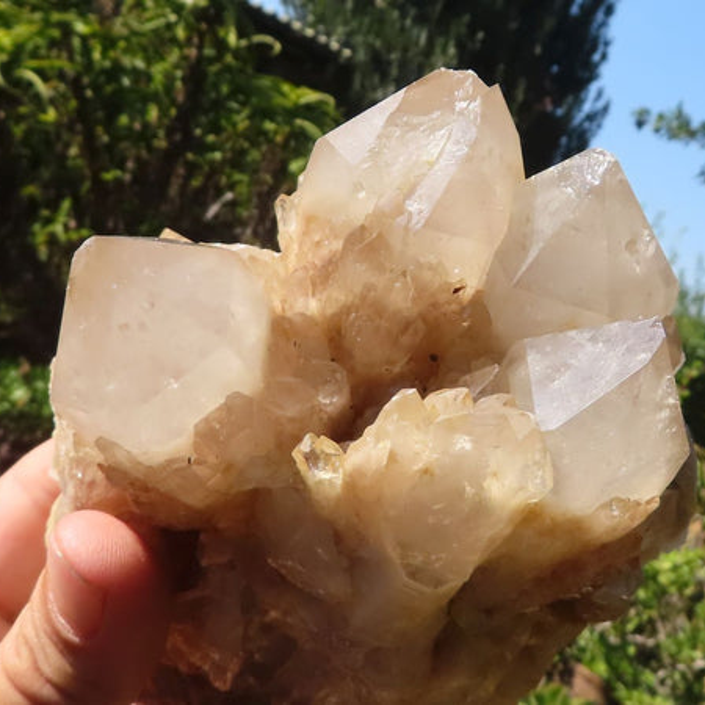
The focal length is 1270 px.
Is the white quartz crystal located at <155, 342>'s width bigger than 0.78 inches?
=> Yes
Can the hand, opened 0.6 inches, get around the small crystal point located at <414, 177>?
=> No
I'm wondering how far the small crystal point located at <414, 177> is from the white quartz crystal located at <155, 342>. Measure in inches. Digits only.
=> 2.1
